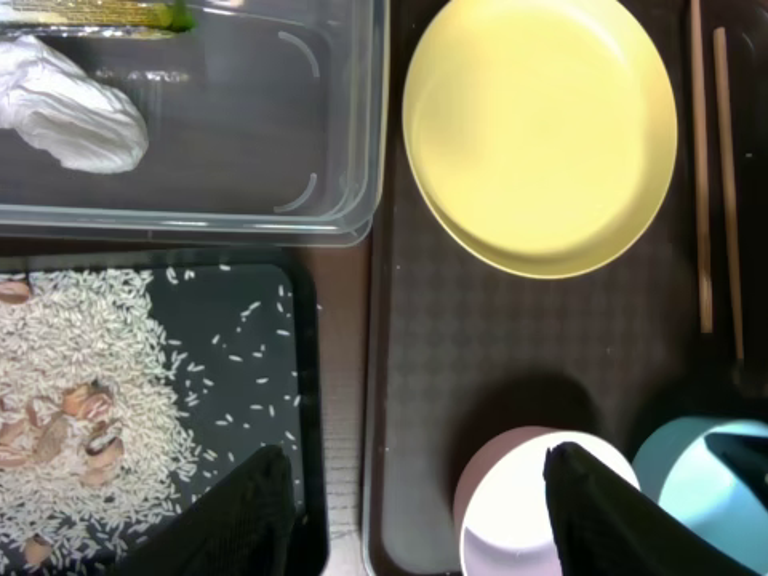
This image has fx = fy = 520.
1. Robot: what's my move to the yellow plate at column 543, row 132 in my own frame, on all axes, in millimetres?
Right: 84 mm; up: 15 mm; forward: 275 mm
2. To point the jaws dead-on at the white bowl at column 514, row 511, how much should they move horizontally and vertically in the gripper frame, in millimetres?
Right: 67 mm; down: 208 mm
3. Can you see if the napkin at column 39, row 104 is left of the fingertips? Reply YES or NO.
YES
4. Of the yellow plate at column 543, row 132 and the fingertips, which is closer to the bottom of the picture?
The fingertips
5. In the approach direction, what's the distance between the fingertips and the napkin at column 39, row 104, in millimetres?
181 mm
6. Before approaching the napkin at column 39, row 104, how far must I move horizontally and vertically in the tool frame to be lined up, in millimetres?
Left: 173 mm; up: 44 mm
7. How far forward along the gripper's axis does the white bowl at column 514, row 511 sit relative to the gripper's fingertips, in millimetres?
170 mm
